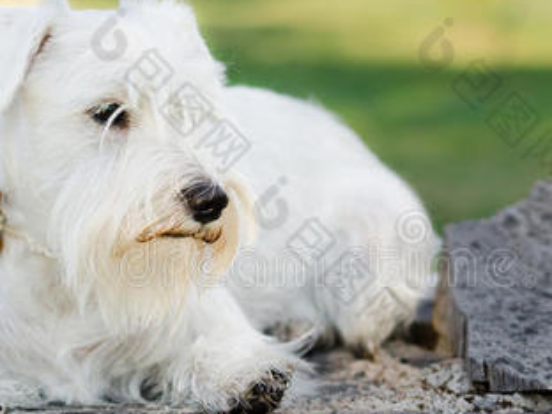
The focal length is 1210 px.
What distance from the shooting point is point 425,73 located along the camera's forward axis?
886 inches

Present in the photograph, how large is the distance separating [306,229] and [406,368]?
958mm

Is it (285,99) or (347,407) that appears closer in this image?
(347,407)

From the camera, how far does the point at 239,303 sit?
172 inches

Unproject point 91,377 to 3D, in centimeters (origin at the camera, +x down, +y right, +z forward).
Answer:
(51, -55, 360)

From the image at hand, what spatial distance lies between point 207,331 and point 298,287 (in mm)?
870

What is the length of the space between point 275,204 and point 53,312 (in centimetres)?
113

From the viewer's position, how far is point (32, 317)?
141 inches

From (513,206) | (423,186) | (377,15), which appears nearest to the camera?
(513,206)

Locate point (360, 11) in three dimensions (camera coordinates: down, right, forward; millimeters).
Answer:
(-4618, 1990, 28711)

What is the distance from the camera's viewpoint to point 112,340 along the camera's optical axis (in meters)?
3.62

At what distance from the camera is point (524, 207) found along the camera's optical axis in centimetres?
444

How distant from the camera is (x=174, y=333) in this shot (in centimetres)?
369

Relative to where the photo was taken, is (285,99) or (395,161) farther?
(395,161)

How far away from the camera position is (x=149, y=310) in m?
3.56

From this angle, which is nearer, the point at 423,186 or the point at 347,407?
the point at 347,407

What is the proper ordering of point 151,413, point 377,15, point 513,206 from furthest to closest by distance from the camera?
1. point 377,15
2. point 513,206
3. point 151,413

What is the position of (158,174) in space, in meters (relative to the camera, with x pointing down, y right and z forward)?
(-0.09, -0.31, 3.24)

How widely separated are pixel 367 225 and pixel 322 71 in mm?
18093

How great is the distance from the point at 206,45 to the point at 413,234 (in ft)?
4.68

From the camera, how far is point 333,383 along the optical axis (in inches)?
145

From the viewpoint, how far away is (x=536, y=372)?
3.20 meters

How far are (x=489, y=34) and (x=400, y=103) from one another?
6.18 m
